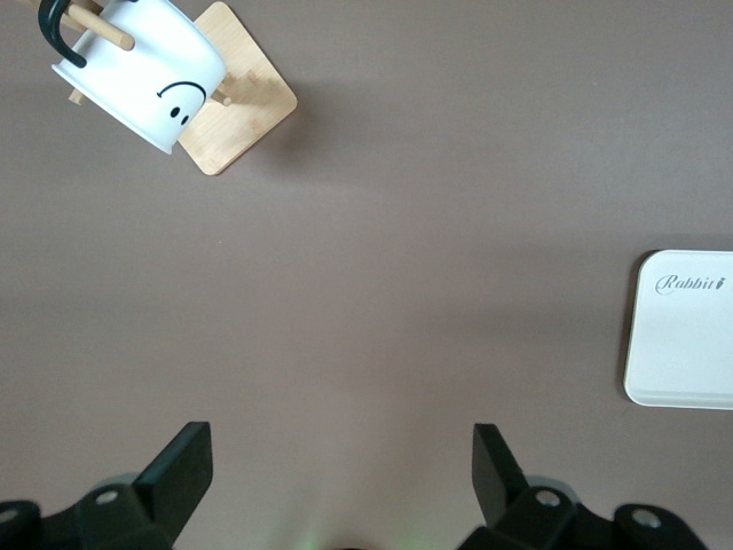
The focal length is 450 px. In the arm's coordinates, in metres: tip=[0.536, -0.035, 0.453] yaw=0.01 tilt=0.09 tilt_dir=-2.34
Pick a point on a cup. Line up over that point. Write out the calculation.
Cup: at (154, 86)
Spot straight below the gripper: (384, 273)
Gap right in the picture ≈ -0.151 m
Gap up in the picture ≈ 0.178 m
Picture right, in the arm's axes = (cos(yaw), sin(yaw)) = (cos(0.01), sin(0.01)) = (1.000, 0.010)
Picture up, in the arm's axes = (-sin(yaw), cos(yaw)) = (-0.010, 1.000)
Move = gap right * picture right + gap up * picture up = -0.151 * (1.000, 0.010) + 0.178 * (-0.010, 1.000) = (-0.153, 0.176) m
New position = tip + move = (0.536, -0.035) + (-0.153, 0.176) = (0.383, 0.141) m
Distance to move = sqrt((-0.153)^2 + 0.176^2) = 0.233 m
Already lined up (within 0.02 m)? 0.233 >= 0.02, so no
